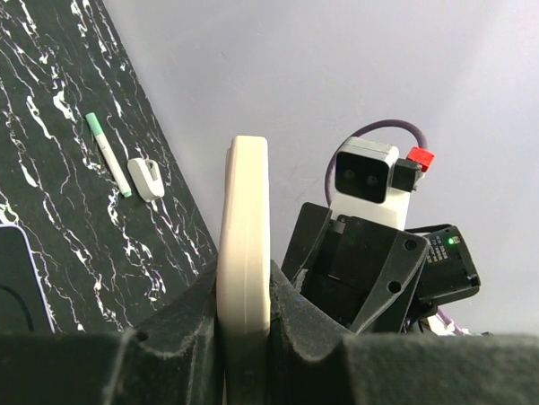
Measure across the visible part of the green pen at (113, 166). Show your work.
Actual size ~ 12.3 cm
Opposite edges: (88, 113), (128, 196)
Size in pixels = sqrt((128 - 88)**2 + (196 - 113)**2) = 92 px
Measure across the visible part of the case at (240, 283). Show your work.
Actual size ~ 1.2 cm
Opposite edges: (216, 283), (269, 283)
Size in pixels = 269 - 216 = 53 px
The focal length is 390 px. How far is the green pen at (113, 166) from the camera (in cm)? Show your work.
Depth = focal length * actual size / size in pixels = 390 * 12.3 / 92 = 52.1 cm
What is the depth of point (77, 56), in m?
0.55
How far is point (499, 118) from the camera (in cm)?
63.1
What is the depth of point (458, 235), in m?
0.33
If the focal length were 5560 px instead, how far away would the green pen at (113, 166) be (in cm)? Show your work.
Depth = focal length * actual size / size in pixels = 5560 * 12.3 / 92 = 743.3 cm
